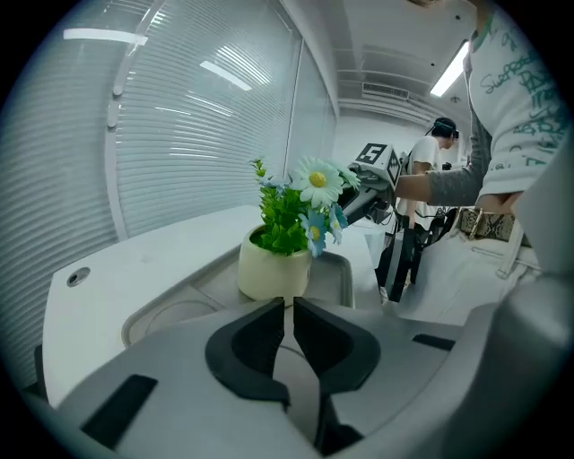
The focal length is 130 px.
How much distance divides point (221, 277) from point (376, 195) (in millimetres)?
298

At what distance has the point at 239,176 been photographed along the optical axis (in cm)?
70.9

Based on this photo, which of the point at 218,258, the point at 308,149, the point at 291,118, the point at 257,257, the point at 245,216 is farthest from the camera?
the point at 308,149

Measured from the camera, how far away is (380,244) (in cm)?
75.8

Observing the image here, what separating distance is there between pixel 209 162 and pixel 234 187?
202 mm

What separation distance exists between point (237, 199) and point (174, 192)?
0.36 meters

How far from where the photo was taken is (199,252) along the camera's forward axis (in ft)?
0.87

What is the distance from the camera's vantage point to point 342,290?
0.691ft

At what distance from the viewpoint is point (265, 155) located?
838 mm

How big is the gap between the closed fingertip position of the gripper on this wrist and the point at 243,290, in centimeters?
9.6

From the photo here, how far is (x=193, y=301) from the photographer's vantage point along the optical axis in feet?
0.49

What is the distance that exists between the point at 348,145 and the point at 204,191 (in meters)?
3.17

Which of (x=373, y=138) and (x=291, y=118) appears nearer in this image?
(x=291, y=118)

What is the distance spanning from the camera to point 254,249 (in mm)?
151

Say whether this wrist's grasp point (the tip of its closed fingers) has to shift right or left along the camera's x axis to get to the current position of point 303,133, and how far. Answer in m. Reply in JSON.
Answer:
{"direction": "right", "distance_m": 0.162}

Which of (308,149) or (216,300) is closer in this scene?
(216,300)

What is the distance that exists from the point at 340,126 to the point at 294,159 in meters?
2.41

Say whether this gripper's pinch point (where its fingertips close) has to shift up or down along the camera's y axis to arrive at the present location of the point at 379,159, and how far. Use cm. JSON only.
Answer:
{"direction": "up", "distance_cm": 18.2}

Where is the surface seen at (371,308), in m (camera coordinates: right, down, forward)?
(0.141, 0.131, 0.186)

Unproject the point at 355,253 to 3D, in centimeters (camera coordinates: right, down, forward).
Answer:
(20.1, 6.7, 37.0)

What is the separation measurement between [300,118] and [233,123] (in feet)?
2.78

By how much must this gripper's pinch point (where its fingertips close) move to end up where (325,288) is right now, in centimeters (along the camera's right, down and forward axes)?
(5.6, 4.4, 10.3)

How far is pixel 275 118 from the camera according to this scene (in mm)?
792

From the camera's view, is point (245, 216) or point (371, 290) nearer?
point (371, 290)

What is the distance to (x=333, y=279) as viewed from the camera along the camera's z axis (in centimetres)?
23.6

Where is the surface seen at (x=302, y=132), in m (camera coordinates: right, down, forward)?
(0.159, -1.000, 1.194)

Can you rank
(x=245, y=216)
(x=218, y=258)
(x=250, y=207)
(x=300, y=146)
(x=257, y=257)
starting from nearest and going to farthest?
(x=257, y=257) → (x=218, y=258) → (x=245, y=216) → (x=250, y=207) → (x=300, y=146)
